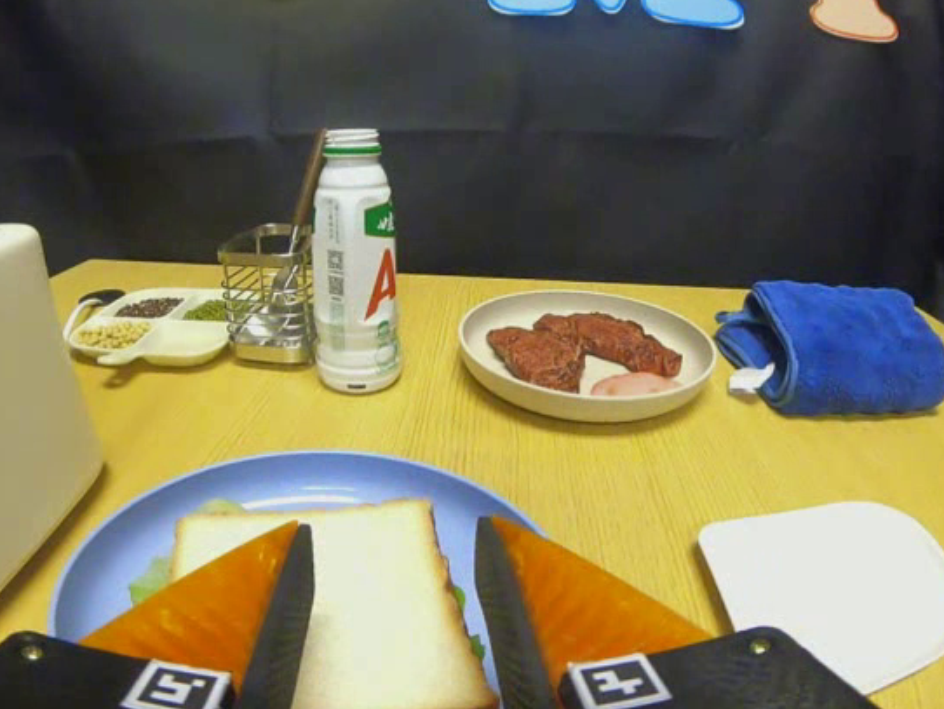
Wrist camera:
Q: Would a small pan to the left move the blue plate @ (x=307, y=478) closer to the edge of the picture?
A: No.
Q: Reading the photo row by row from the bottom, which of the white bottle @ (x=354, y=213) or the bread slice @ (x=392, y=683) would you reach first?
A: The bread slice.
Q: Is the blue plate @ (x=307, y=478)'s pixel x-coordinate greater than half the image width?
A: No.
